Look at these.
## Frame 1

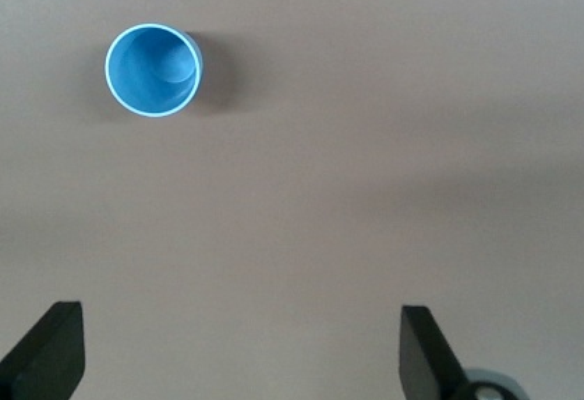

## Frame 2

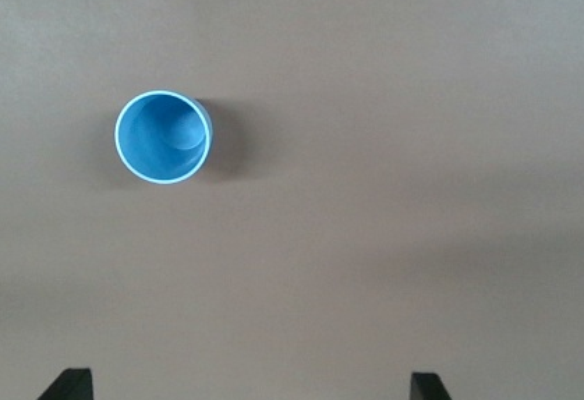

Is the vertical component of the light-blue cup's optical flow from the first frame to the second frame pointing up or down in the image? Down
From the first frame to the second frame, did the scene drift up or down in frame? Down
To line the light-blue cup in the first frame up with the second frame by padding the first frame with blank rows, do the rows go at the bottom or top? Top
